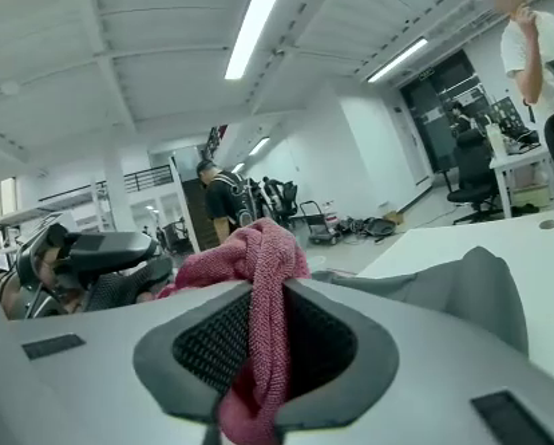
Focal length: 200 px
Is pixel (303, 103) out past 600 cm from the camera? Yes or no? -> No
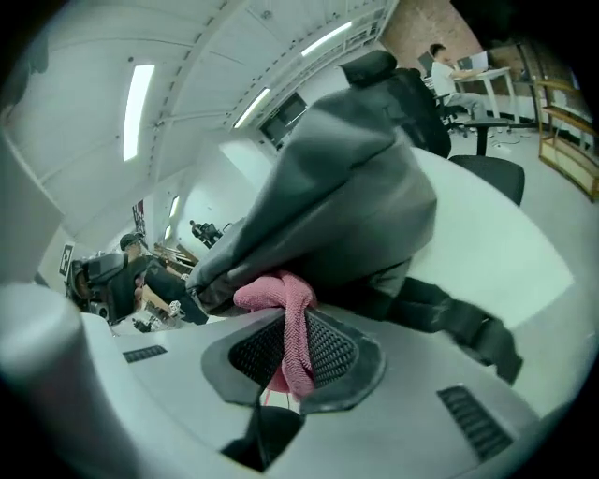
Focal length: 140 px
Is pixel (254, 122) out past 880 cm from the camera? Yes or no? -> No
